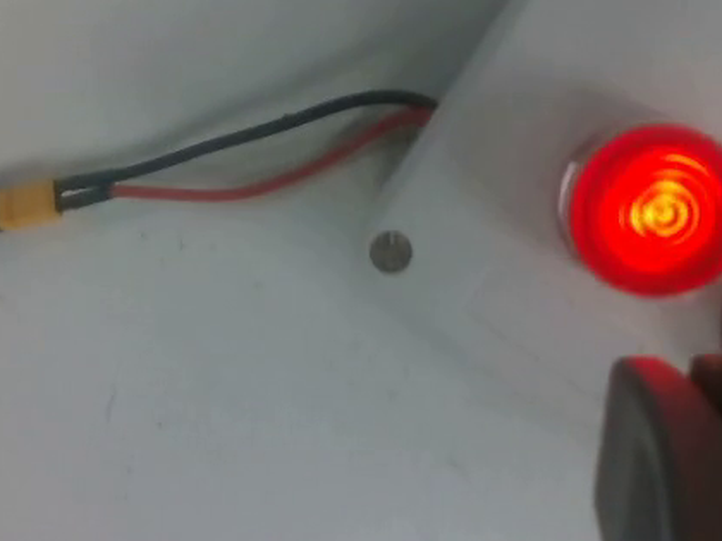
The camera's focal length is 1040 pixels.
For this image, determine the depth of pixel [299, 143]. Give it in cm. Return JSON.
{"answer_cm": 24.9}
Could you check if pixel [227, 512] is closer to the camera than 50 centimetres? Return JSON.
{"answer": true}
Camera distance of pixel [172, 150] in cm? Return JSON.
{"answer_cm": 25.2}
